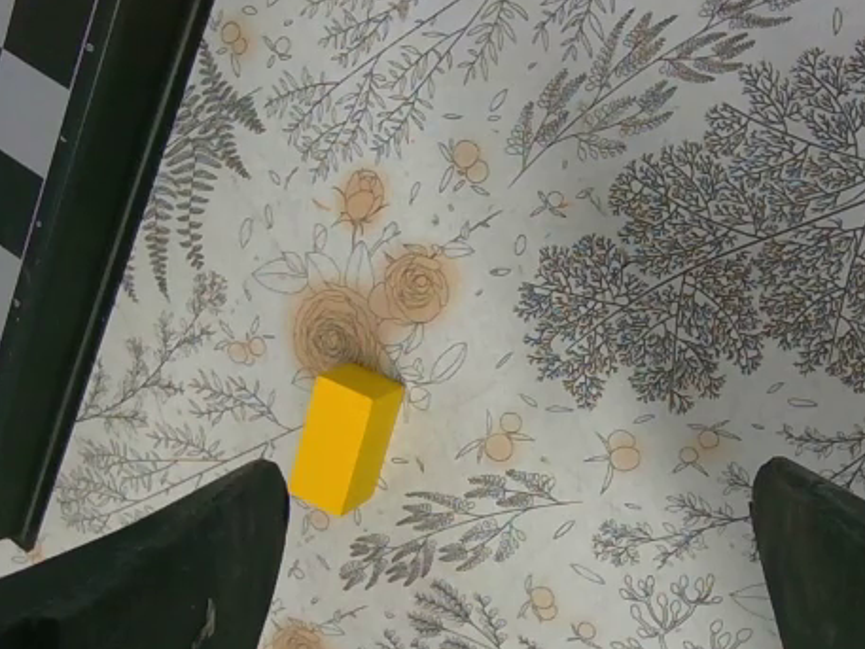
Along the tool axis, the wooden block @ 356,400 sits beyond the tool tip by 10 centimeters.
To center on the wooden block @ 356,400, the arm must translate left.
